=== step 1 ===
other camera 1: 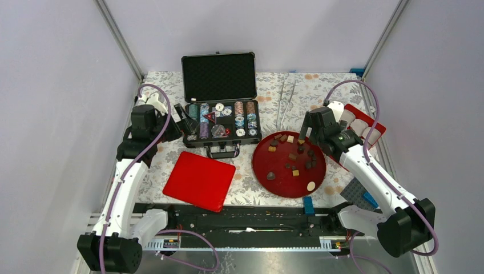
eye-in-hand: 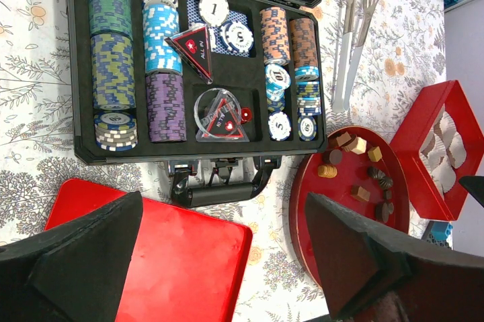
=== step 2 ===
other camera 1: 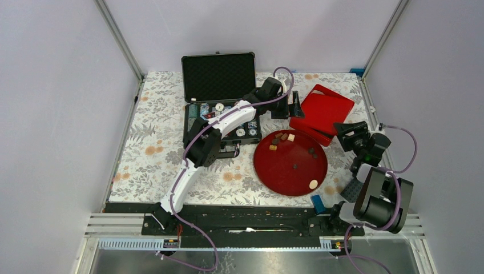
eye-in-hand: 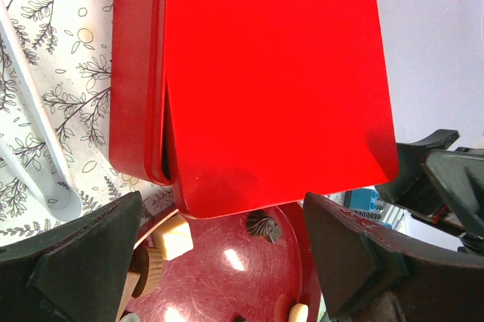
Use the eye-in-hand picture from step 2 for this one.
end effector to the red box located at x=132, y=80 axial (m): 0.060
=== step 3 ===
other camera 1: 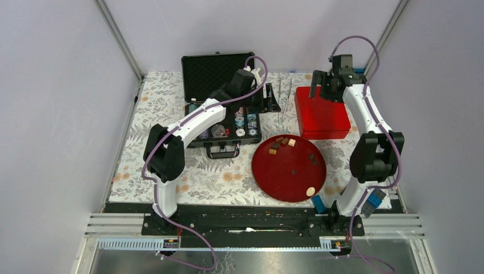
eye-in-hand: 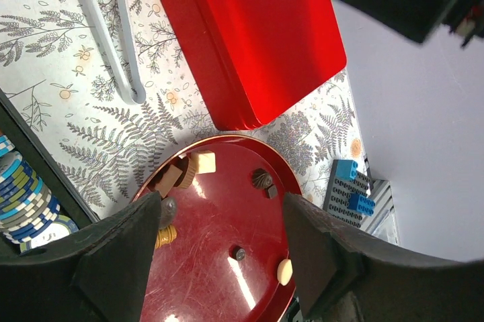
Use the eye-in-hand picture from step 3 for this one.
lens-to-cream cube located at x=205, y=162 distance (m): 0.341
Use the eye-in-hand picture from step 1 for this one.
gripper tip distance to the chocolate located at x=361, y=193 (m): 0.435
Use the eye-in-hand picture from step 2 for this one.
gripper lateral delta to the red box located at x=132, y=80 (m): left: 0.052
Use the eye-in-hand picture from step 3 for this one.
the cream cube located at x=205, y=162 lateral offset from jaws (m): left: 0.024
